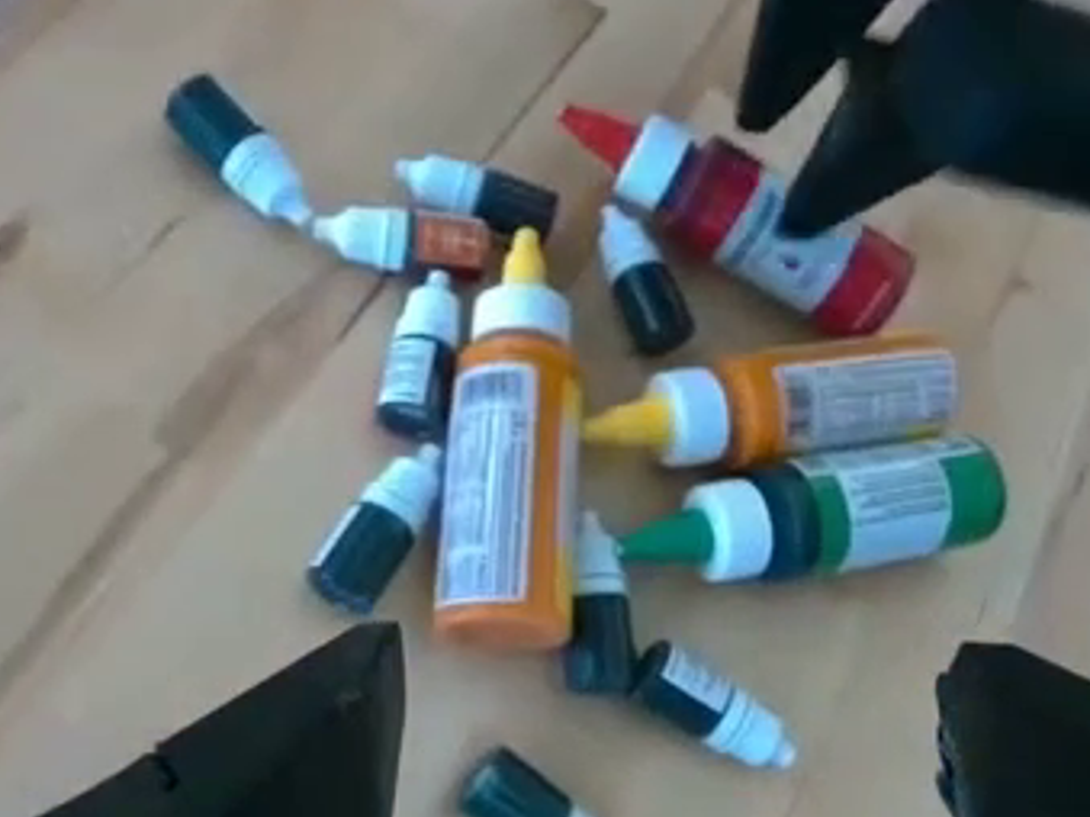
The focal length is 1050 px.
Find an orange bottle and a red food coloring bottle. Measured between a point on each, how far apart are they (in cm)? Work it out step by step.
Orange bottle: at (509, 455), depth ≈ 25.5 cm
Red food coloring bottle: at (702, 188), depth ≈ 30.0 cm
Gap across the image ≈ 9.4 cm
Depth gap = 30.0 − 25.5 = 4.5 cm
Distance = √(gap across the image² + depth gap²) = √(9.4² + 4.5²) = 10.4 cm
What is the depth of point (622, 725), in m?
0.278
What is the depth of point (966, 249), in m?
0.369
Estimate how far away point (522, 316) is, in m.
0.272
